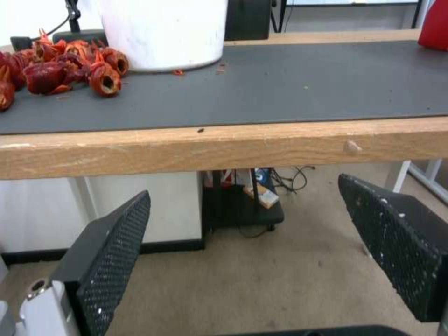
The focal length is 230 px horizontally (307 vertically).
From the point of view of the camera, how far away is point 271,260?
3.549 ft

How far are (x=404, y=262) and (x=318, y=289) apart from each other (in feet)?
3.35

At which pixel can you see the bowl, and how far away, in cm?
[164,33], 30.9 cm

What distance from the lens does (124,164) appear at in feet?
0.59

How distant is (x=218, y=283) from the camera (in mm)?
991

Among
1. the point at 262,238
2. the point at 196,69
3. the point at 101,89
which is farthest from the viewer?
the point at 262,238

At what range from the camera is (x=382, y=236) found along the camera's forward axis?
0.09 meters

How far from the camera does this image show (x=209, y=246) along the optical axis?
45.22 inches

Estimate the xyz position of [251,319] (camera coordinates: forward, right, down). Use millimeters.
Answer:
(879, 106, 423)

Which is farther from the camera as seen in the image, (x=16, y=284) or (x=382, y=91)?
(x=16, y=284)

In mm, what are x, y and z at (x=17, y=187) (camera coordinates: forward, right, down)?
(980, -887, 47)

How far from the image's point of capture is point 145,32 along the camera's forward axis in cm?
30.6

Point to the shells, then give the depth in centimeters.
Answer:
(61, 70), 27.0 centimeters

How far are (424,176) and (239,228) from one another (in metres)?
1.34

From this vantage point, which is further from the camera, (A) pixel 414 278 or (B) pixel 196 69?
(B) pixel 196 69

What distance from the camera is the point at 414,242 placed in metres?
0.07

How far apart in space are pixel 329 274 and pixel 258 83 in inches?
38.00

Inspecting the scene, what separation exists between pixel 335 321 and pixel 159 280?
73.0 cm

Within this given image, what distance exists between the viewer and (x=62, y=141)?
0.587 ft
